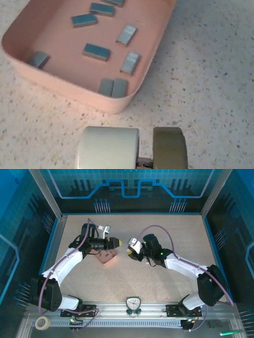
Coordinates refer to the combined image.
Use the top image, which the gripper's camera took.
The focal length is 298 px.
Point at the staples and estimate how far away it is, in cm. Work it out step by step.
Position in the image: (97, 52)
Endpoints: (84, 47), (109, 56)
Span in the image = sqrt((109 - 84)^2 + (56 - 47)^2) = 27 px
Physical span: about 2.8 cm
Depth = focal length * physical span / span in the image = 298 * 2.8 / 27 = 30.9 cm
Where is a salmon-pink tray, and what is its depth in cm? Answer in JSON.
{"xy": [68, 93], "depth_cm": 27.0}
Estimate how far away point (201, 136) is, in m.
0.279
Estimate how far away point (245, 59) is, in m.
0.330
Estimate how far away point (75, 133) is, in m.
0.268
